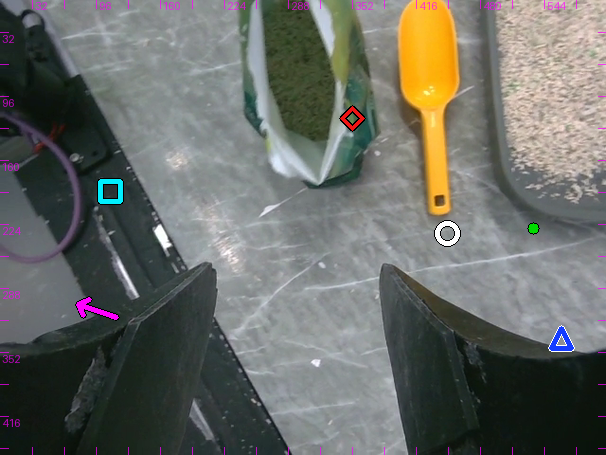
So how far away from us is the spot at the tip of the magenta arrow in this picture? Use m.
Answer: 0.426 metres
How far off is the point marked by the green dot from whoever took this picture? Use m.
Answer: 0.409 metres
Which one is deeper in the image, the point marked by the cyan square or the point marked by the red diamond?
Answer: the point marked by the cyan square
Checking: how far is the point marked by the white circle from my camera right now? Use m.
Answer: 0.414 metres
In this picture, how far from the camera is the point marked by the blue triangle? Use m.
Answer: 0.395 metres
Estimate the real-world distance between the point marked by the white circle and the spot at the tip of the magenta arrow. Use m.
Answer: 0.429 metres
